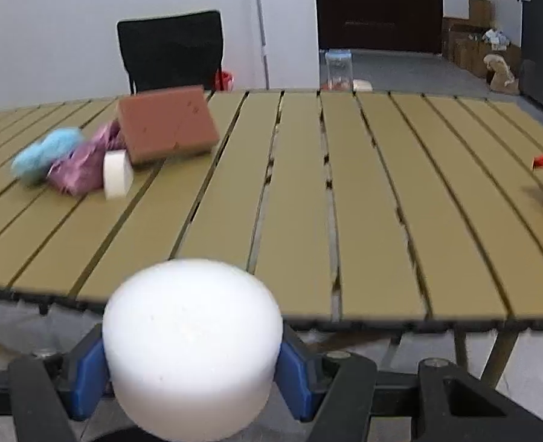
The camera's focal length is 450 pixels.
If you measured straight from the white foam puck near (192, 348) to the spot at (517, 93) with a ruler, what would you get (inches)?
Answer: Approximately 129.7 inches.
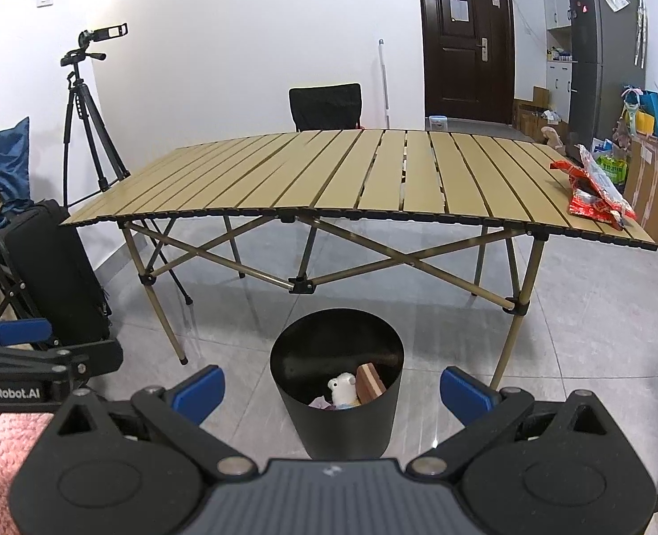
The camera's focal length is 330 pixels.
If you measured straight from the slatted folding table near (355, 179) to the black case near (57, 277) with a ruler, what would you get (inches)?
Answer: Approximately 32.7 inches.
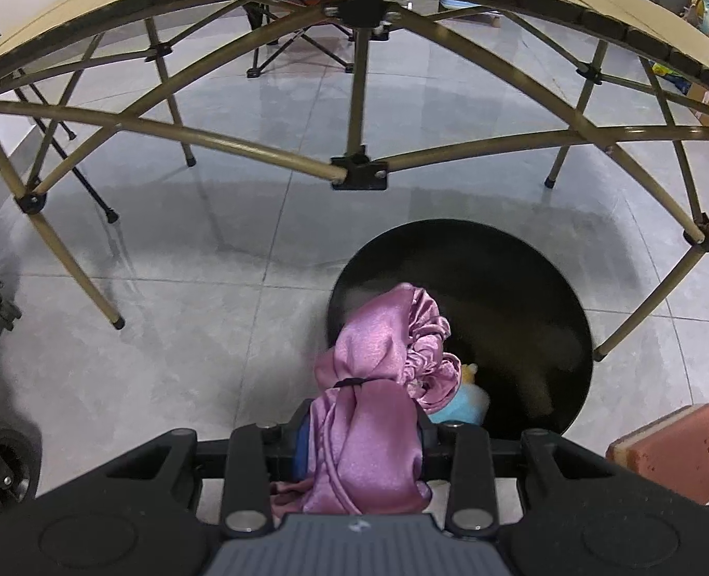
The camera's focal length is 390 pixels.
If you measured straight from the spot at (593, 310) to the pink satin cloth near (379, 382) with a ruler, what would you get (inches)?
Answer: Approximately 25.1 inches.
